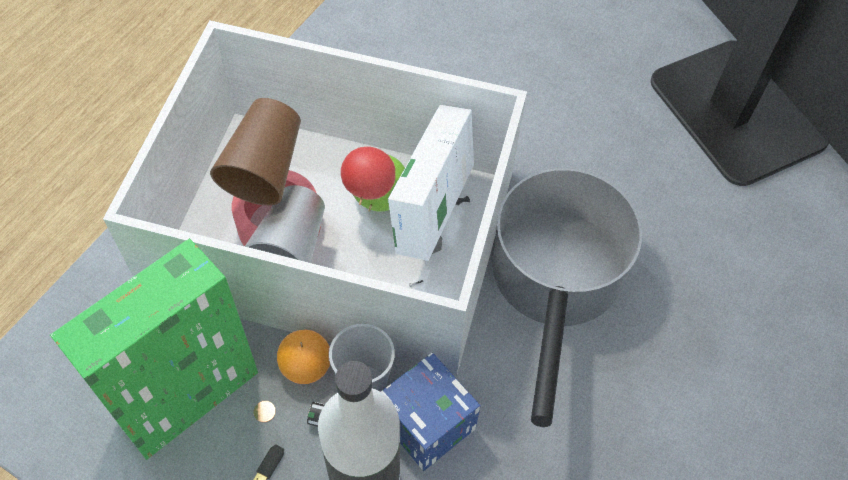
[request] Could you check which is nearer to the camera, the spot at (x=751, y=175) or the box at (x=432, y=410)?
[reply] The box at (x=432, y=410).
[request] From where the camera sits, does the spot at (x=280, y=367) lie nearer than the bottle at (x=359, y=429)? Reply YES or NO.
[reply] NO.
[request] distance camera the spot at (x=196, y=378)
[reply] 0.979 m.
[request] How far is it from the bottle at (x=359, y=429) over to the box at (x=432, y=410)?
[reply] 0.183 m.
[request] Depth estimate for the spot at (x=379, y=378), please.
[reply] 0.986 m.
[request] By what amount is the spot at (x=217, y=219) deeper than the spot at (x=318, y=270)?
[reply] 0.225 m.
